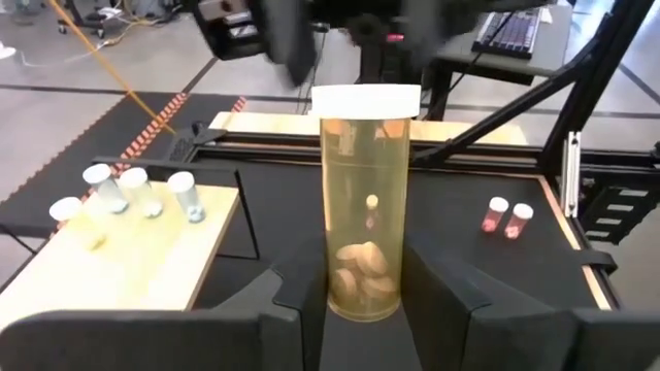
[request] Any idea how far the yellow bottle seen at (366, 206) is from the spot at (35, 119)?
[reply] 126.7 inches.
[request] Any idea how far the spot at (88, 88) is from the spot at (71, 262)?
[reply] 121.3 inches.
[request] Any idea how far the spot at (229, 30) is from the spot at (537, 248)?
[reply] 21.7 inches.
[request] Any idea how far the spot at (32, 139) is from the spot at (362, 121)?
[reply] 116.8 inches.
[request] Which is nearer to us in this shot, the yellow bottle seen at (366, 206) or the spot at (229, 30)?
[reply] The yellow bottle seen at (366, 206).
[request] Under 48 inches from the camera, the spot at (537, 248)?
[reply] Yep.
